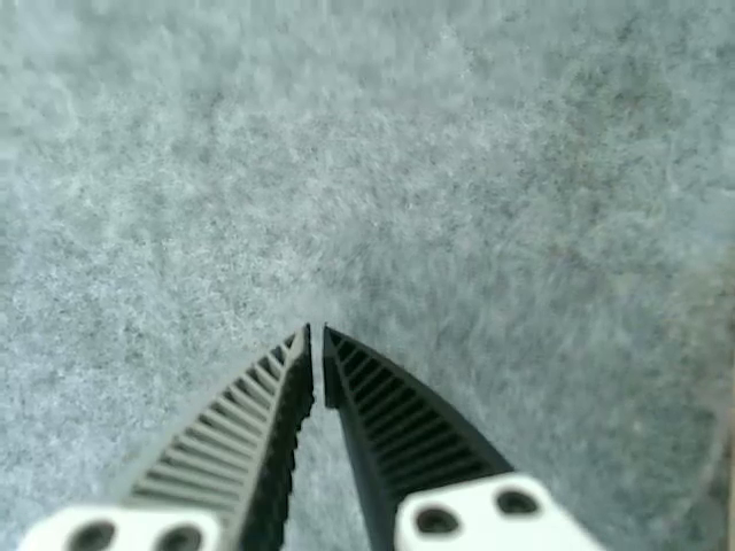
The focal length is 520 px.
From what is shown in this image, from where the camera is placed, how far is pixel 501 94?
0.576 ft

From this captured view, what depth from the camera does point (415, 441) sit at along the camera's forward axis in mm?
93

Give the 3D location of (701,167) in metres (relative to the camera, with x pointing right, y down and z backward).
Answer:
(0.107, -0.032, -0.163)

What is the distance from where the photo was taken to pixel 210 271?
0.19 meters

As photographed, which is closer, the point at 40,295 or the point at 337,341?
the point at 337,341

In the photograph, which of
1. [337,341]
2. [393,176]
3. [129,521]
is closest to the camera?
[129,521]

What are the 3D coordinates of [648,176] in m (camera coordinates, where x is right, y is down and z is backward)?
(0.091, -0.030, -0.165)

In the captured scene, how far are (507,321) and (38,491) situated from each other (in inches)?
6.57

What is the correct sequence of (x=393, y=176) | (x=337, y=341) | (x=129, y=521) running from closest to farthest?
(x=129, y=521) → (x=337, y=341) → (x=393, y=176)

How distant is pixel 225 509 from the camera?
8.0cm

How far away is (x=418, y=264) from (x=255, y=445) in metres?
0.10

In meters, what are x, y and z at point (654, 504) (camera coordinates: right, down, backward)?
(0.088, 0.069, -0.155)

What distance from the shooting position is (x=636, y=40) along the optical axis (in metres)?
0.17

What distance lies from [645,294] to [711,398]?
3.5 cm

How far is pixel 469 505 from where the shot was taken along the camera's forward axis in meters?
0.07

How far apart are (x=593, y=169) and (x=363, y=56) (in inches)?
3.38

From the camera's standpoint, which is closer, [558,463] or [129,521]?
[129,521]

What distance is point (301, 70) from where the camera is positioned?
18.6cm

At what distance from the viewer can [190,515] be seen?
7.4cm

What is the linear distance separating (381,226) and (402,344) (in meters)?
0.04

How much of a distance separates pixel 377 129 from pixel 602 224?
0.08 meters

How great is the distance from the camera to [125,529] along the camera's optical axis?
7.2 cm

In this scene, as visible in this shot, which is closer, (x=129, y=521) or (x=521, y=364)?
(x=129, y=521)
